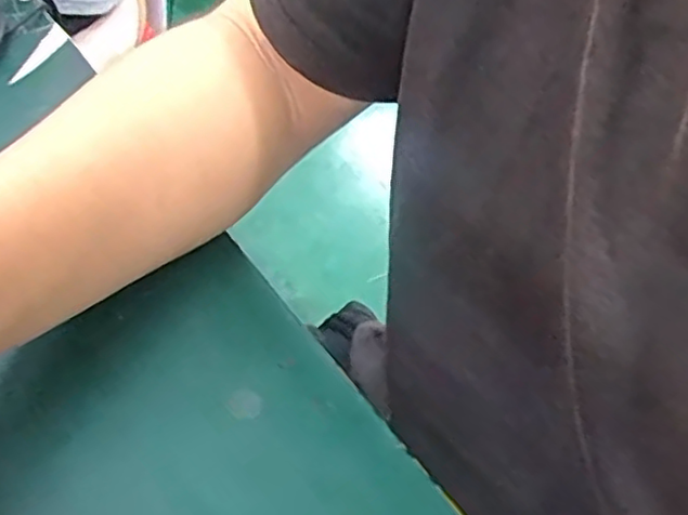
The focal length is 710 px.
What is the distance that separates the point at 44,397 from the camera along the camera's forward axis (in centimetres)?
25.0

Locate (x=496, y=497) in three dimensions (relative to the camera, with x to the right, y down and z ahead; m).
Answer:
(0.066, 0.105, 0.322)

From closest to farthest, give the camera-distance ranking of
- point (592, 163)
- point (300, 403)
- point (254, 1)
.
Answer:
point (592, 163) → point (300, 403) → point (254, 1)

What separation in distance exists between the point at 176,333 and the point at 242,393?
0.121 ft

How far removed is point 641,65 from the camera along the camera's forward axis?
23.1 centimetres

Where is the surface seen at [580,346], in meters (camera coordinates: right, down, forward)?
(0.085, 0.033, 0.274)

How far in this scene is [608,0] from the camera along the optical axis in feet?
0.751

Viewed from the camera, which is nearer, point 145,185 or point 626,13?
point 626,13

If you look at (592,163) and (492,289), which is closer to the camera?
(592,163)

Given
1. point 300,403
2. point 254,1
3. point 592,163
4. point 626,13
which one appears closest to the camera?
point 626,13

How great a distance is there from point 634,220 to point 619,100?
0.130ft

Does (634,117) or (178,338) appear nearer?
(634,117)

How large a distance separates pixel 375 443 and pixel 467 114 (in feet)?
0.428

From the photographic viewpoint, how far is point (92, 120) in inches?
9.25

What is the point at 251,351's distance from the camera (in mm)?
290

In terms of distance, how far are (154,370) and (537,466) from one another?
16.3 cm

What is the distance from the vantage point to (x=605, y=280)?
0.261m

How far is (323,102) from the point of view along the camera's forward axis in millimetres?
338

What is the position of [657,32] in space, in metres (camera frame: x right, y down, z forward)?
(0.093, -0.067, 0.226)

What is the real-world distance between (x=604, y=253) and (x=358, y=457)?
113 millimetres

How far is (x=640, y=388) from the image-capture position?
25.4cm

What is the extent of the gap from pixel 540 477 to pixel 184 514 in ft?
0.489

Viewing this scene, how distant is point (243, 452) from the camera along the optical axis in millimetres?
262
